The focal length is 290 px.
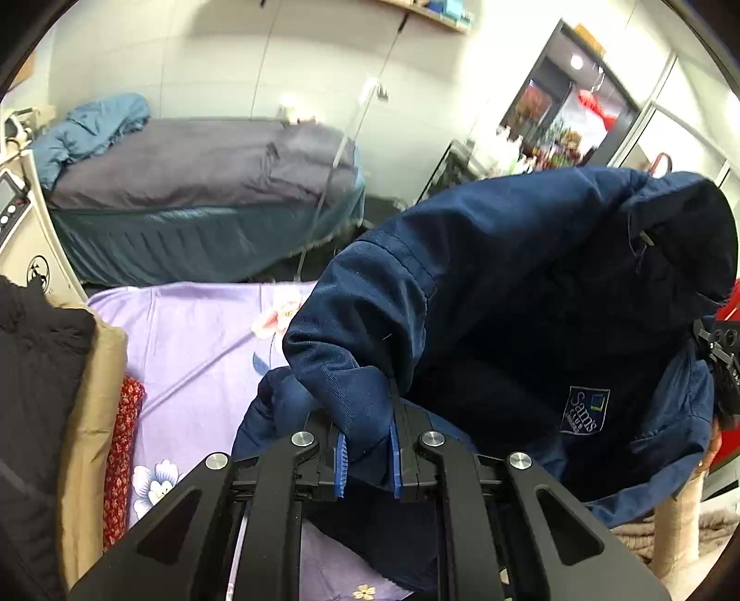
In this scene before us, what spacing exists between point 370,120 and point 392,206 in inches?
21.66

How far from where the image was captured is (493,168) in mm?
1182

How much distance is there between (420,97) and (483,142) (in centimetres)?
45.2

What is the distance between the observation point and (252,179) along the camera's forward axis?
907mm

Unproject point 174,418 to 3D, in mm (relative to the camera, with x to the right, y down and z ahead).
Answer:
(-388, 212, 434)

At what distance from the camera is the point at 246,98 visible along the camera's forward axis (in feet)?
3.87

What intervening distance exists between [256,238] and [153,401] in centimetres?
83.0

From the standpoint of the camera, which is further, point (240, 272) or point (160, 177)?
point (240, 272)

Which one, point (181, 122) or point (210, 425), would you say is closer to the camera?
point (210, 425)

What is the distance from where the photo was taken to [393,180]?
5.703ft

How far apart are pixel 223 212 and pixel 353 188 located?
0.52 metres

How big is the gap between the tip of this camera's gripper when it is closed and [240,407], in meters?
0.47

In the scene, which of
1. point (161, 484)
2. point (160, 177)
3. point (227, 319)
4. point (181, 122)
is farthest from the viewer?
point (181, 122)

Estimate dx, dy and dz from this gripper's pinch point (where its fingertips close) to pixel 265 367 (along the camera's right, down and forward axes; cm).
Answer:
(-22.1, 8.3, 43.0)

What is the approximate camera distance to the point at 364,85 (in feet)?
3.98

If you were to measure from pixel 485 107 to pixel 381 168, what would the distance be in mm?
803

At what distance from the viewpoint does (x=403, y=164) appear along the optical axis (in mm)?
1647

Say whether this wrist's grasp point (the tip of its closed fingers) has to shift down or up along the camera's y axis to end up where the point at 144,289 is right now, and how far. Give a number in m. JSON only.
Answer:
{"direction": "up", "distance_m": 0.091}

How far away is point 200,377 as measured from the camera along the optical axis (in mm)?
498

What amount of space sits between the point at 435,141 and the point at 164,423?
6.165 ft

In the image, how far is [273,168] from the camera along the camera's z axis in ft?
3.08

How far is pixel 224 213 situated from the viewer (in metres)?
0.97

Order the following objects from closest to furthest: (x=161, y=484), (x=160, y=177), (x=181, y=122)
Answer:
(x=161, y=484)
(x=160, y=177)
(x=181, y=122)

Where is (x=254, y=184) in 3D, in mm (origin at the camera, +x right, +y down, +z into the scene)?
(-428, -467, 912)

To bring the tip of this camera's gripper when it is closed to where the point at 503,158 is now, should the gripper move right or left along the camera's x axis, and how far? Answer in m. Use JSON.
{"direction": "right", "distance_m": 0.674}

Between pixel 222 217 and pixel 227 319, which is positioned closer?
pixel 227 319

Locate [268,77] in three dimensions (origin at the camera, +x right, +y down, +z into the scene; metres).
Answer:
(-0.568, -1.304, 1.102)
